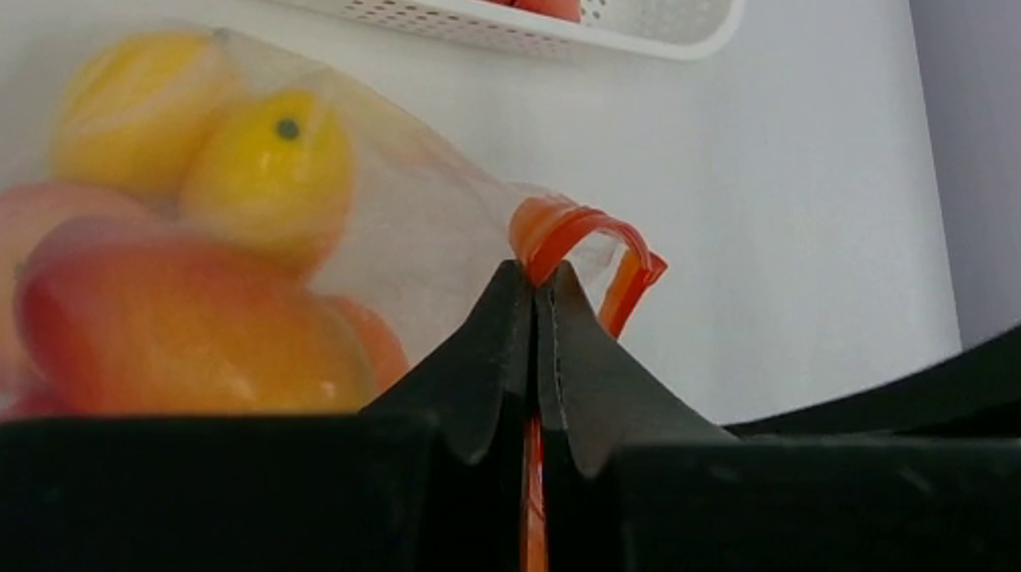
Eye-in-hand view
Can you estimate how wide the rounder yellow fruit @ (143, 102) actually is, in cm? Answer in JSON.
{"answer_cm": 5.8}
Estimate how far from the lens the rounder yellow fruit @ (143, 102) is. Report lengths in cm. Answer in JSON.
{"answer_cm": 29.8}
